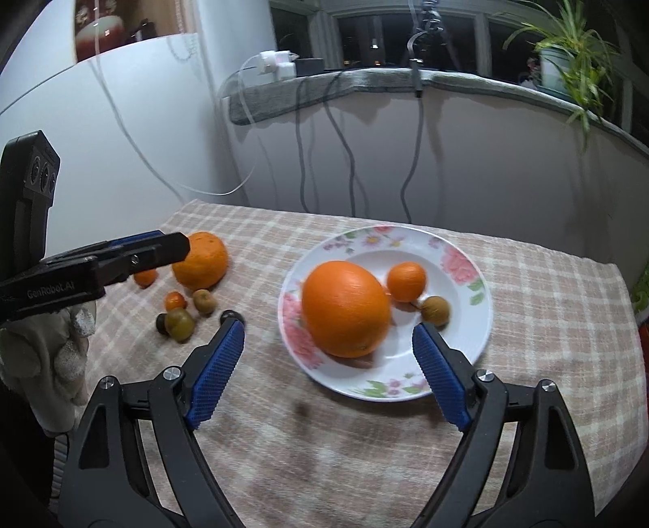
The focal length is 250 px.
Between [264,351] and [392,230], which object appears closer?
[264,351]

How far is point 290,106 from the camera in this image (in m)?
0.430

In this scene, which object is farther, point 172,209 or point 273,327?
point 172,209

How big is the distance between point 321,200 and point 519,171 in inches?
17.04

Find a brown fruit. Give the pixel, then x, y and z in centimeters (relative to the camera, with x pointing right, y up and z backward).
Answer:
[435, 310], at (8.6, -4.3, -18.1)

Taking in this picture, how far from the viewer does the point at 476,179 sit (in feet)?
1.271

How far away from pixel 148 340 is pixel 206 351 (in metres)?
0.219

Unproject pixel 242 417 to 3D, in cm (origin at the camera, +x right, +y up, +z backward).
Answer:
(-6.6, -12.6, -15.9)

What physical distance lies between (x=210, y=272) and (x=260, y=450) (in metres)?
0.192

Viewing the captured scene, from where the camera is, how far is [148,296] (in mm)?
278

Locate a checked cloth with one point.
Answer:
(547,293)

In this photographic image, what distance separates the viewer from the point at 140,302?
270 millimetres

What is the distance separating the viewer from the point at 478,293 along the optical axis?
0.183 m

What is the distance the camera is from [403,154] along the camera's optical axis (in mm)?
424

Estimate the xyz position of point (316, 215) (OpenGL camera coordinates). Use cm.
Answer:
(-1.4, 6.0, -35.9)

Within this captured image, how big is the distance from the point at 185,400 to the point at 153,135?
51.3 cm

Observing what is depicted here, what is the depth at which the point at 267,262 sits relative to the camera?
0.298 metres

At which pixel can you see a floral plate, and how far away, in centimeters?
[470, 337], 15.9 centimeters

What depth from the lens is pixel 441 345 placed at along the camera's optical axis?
3.54 inches

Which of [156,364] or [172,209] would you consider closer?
[156,364]

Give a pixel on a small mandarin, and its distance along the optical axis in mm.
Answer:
(407,280), 199 mm
